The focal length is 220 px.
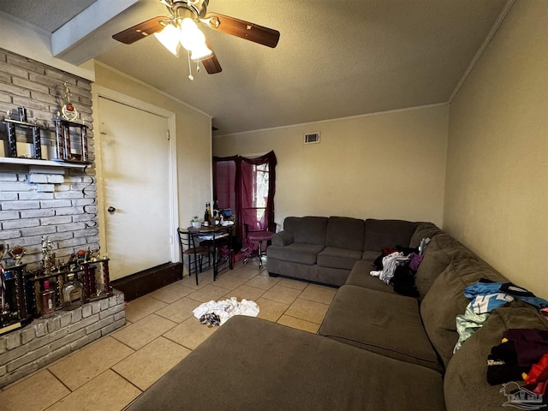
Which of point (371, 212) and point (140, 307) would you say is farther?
point (371, 212)

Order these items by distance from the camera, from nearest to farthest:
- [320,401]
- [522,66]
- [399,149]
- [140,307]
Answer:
[320,401], [522,66], [140,307], [399,149]

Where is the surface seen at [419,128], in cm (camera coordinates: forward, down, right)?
(323, -113, 214)

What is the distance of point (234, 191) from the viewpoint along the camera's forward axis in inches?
179

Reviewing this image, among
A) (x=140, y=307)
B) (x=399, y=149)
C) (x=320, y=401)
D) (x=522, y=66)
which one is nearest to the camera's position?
(x=320, y=401)

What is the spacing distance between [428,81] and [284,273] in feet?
9.84

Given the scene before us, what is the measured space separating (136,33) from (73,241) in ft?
6.15

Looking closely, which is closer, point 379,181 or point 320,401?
point 320,401

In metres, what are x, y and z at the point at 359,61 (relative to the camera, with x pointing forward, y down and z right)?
(2.11, -1.39, 0.82)

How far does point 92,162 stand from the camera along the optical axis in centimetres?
218

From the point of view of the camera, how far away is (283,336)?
126 cm

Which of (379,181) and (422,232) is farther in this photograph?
(379,181)

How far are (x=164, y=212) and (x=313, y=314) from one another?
2.32m

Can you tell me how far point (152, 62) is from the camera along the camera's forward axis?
2.18 meters

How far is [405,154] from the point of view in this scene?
3344 mm

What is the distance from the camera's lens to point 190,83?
2592 mm

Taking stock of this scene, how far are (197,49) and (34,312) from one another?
7.43 ft

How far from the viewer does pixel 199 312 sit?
7.58 feet

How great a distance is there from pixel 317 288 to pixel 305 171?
206 cm

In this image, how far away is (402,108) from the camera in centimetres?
329

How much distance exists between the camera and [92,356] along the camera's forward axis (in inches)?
68.3

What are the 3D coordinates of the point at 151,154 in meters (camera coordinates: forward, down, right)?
(2.83, -0.65, -1.58)

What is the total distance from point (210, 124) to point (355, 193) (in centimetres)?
274
